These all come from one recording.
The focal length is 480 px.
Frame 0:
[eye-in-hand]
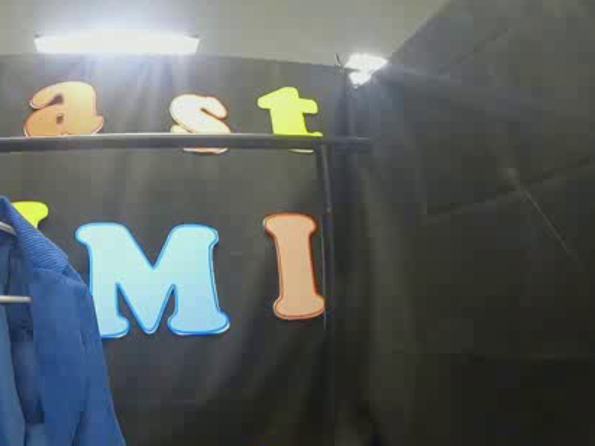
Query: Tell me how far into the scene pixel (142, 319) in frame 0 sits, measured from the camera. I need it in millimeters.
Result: Around 975 millimetres.
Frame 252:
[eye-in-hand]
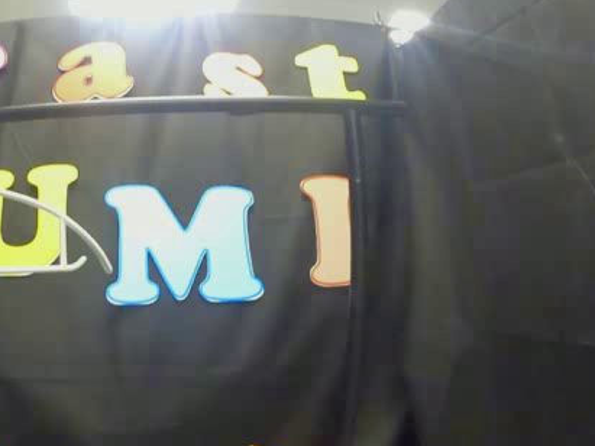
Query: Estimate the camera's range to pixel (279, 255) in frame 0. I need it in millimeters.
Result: Around 1154 millimetres.
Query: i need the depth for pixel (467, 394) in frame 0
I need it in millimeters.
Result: Around 876 millimetres.
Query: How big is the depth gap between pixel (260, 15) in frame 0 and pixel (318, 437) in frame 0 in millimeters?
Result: Around 1799 millimetres.
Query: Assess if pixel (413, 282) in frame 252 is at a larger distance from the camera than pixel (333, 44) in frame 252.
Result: Nope.
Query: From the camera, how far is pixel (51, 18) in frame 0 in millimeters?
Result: Around 2514 millimetres.
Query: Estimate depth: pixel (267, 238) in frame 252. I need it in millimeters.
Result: Around 1079 millimetres.
